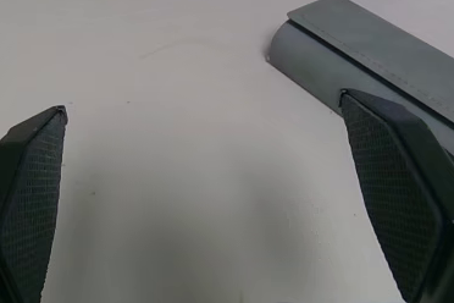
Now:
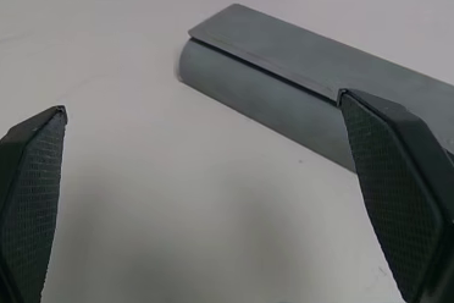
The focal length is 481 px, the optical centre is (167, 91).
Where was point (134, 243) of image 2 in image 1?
[202, 205]
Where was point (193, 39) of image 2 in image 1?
[290, 22]
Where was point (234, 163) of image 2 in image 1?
[310, 150]
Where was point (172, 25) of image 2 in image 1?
[265, 5]
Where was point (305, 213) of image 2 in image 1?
hidden
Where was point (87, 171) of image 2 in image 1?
[165, 129]
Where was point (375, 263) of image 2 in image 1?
hidden
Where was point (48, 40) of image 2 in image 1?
out of view
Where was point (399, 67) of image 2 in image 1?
out of view
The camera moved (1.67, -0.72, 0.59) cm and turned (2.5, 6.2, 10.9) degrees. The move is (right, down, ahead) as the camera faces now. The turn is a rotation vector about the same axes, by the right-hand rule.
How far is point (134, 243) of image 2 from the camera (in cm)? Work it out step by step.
Same point in image 1: (202, 205)
Lens distortion: small
With the camera's turn undone = (202, 205) rotated by (-2.5, -6.2, -10.9) degrees = (173, 223)
Shift in x = 173 - 134 = 39 px
Pixels from centre = 173 - 167 = 6 px
Depth = (focal length * move right - pixels from centre * move ahead) / shift = (481 * 1.67 - 6 * 0.59) / 39 = (803.27 - 3.54) / 39 = 799.73 / 39 = 20.5 cm
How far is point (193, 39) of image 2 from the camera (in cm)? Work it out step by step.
Same point in image 1: (290, 22)
Lens distortion: small
With the camera's turn undone = (290, 22) rotated by (-2.5, -6.2, -10.9) degrees = (223, 28)
Shift in x = 223 - 193 = 30 px
Pixels from centre = 223 - 167 = 56 px
Depth = (focal length * move right - pixels from centre * move ahead) / shift = (481 * 1.67 - 56 * 0.59) / 30 = (803.27 - 33.04) / 30 = 770.23 / 30 = 25.7 cm
